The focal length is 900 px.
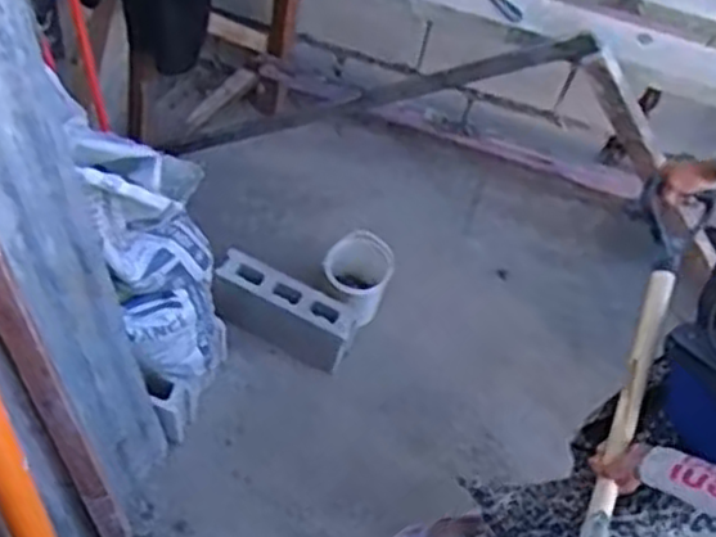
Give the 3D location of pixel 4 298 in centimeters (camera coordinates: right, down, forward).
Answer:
(-62.7, 5.1, 152.3)

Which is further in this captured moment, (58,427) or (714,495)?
(58,427)

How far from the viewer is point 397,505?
91.67 inches

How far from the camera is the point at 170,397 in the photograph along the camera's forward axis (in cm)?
218.8

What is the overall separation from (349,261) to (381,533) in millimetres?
746

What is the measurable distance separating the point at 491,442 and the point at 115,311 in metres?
1.074

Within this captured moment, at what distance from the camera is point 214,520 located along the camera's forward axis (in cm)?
221.3

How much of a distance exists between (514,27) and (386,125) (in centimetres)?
105.4

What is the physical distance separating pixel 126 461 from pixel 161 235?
1.989ft

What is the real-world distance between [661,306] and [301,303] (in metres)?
1.027

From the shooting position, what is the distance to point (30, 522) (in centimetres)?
174.4

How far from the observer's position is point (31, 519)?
1.743 metres

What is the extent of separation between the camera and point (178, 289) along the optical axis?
78.99 inches

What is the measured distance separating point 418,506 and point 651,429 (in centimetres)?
80.9

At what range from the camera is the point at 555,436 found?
256.7 cm

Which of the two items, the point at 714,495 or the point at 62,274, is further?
the point at 62,274

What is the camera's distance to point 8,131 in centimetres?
142.2

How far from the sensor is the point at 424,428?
7.873 feet

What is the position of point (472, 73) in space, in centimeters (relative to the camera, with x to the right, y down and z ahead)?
(21.8, -38.6, 193.9)

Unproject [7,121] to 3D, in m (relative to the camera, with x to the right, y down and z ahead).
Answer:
(-0.567, -0.238, 1.412)
